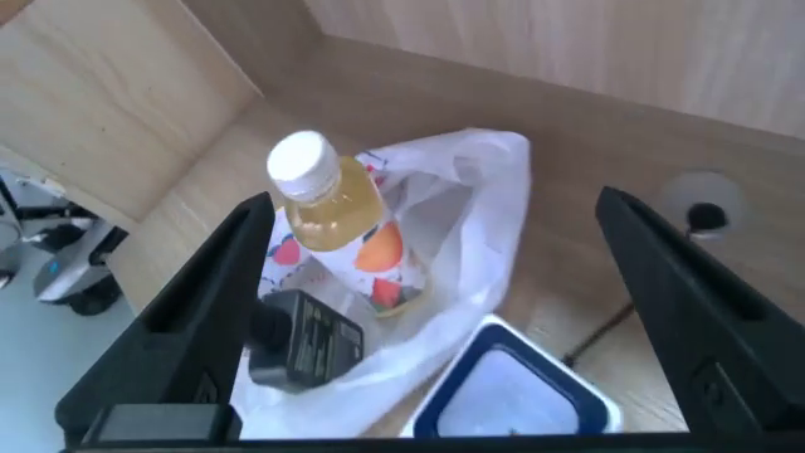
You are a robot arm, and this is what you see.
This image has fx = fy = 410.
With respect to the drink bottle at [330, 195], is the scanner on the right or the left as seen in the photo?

right

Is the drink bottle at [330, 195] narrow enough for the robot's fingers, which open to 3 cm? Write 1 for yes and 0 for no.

0

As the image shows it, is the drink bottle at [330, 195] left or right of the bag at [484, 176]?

left

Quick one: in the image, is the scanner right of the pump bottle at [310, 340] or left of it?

right

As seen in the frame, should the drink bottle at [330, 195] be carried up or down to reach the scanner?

down

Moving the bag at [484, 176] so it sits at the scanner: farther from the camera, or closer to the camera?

closer

